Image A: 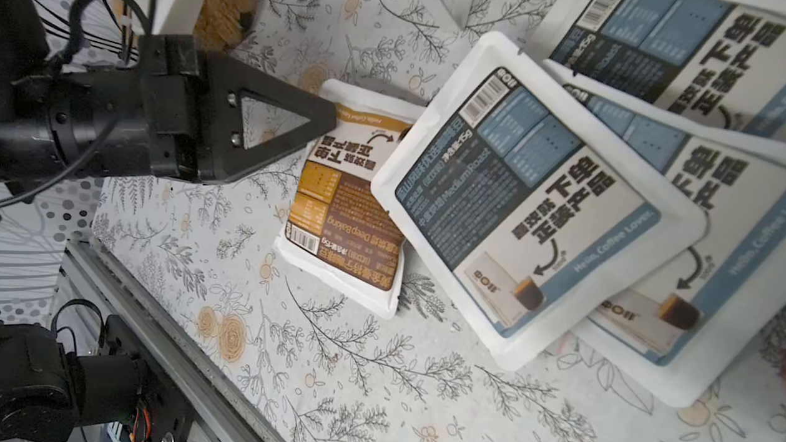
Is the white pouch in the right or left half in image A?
Right.
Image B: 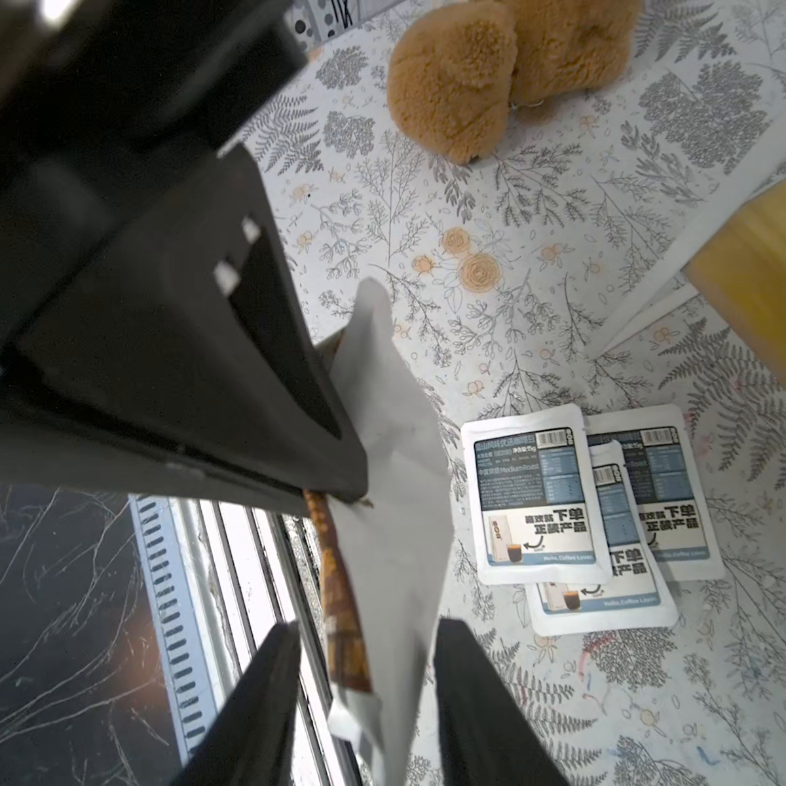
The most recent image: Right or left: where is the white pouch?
Right.
